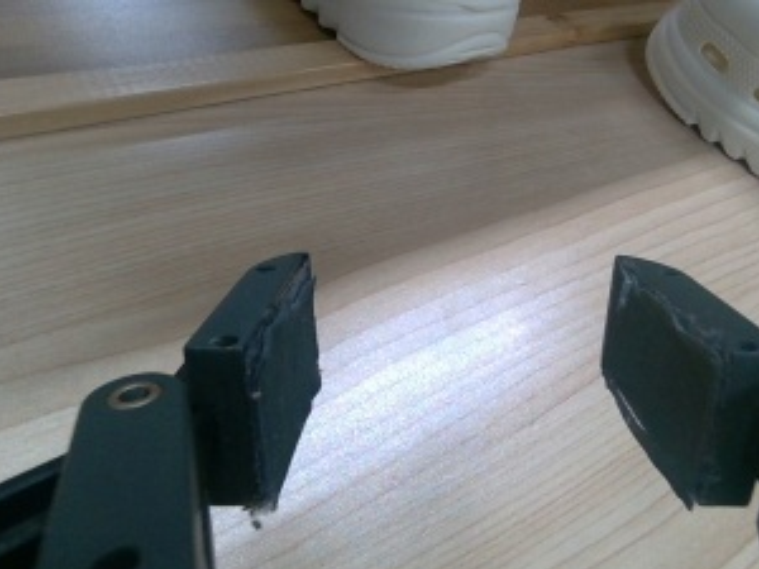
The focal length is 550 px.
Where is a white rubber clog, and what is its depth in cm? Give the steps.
Pixel: (406, 34)
Opposite edges: (337, 35), (509, 35)
Span in the image = 509 − 337 = 172 px
Actual span ≈ 7.9 cm
Distance = focal length × actual span ÷ span in the image = 550 × 7.9 ÷ 172 = 25.3 cm
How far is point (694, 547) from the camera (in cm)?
16.6
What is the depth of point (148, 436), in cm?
6.5
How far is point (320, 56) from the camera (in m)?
0.247
